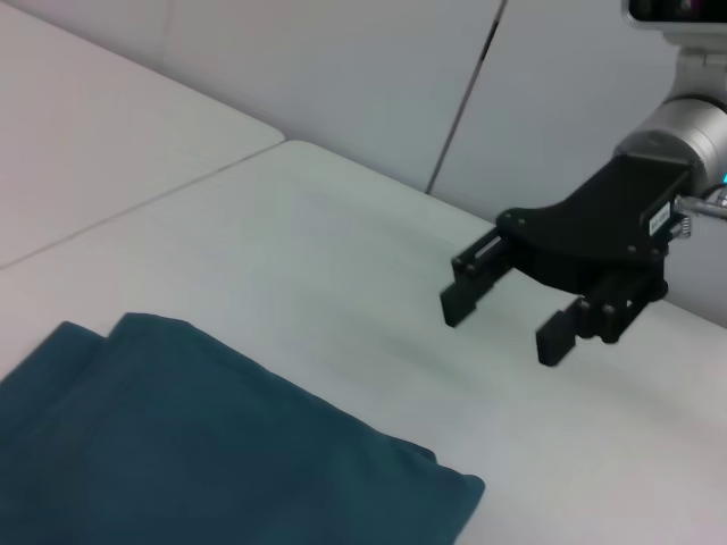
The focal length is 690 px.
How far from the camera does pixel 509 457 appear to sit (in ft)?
1.494

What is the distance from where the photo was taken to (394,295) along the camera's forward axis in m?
0.589

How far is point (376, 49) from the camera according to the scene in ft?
2.582

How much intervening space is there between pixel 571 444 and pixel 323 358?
0.184 m

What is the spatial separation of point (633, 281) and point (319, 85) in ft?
1.941

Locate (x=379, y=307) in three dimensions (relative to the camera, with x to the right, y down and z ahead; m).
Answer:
(0.020, 0.025, 0.567)

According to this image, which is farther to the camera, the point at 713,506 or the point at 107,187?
the point at 107,187

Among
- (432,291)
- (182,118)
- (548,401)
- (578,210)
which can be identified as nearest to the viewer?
(578,210)

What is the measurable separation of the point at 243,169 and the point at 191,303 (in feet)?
0.865

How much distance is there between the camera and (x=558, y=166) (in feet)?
2.517

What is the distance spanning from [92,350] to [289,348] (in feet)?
0.421

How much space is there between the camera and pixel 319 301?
1.790 feet

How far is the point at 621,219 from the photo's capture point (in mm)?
332

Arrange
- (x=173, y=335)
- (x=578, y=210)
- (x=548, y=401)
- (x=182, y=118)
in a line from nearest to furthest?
(x=578, y=210)
(x=173, y=335)
(x=548, y=401)
(x=182, y=118)

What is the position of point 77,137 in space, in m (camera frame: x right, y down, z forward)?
(-0.262, -0.132, 0.658)

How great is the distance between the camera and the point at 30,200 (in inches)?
21.28

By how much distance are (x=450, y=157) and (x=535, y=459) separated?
0.433 m

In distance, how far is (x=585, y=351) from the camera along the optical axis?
2.001ft

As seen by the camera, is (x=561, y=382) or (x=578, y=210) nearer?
(x=578, y=210)

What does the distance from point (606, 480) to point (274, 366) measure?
0.767 feet

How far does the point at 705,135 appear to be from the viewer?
14.35 inches

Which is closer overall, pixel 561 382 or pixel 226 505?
pixel 226 505

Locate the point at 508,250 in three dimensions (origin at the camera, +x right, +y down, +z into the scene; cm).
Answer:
(7.6, -1.4, 34.7)
